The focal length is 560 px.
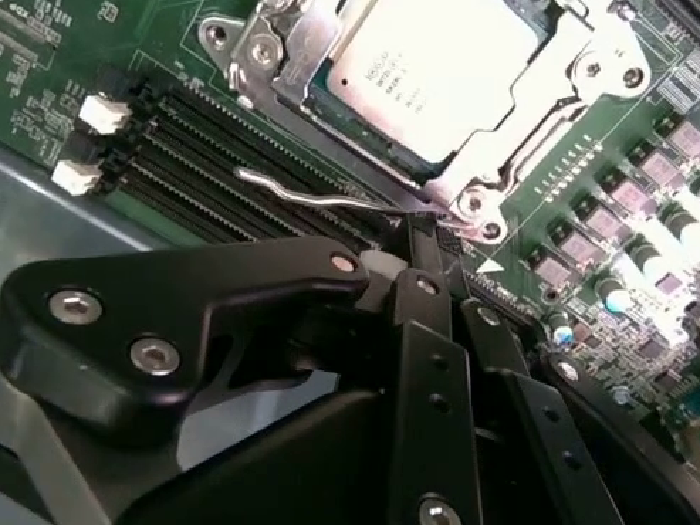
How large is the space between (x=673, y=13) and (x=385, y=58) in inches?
2.85

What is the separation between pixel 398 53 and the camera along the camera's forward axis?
5.49 inches

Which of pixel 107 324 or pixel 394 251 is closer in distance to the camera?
pixel 107 324

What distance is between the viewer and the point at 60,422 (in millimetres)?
72

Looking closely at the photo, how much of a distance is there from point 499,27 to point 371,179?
0.053 m

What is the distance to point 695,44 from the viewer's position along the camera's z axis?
140mm

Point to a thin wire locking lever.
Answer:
(332, 199)

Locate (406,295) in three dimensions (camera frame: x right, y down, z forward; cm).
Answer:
(1.2, 0.7, 11.5)

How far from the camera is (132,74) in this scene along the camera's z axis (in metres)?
0.141

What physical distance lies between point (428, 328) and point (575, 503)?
0.137 feet

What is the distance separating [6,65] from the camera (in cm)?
15.6

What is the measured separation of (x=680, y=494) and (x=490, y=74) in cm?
10.2

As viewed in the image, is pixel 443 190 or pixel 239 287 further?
pixel 443 190

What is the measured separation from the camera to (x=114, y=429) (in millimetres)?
70

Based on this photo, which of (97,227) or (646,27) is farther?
(97,227)

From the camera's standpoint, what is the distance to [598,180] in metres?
0.160

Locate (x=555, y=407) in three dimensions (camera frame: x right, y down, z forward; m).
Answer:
(0.036, 0.025, 0.095)

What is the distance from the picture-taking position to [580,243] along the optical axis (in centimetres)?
16.2

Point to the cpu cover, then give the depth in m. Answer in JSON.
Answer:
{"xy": [551, 90], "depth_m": 0.143}
